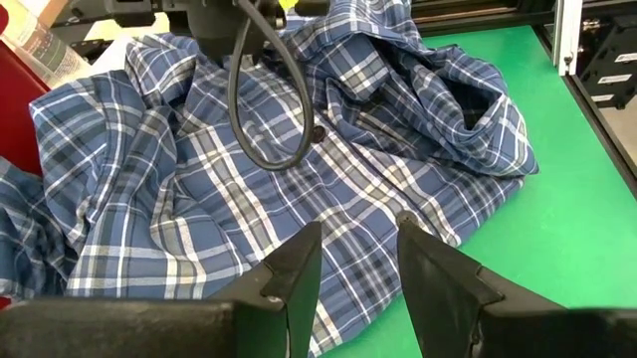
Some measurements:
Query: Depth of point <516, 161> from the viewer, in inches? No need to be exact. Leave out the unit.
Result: 11
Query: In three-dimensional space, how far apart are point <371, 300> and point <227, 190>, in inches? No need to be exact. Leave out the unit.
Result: 7
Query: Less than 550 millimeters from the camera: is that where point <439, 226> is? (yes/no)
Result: yes
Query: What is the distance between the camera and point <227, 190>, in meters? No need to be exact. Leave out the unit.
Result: 0.34
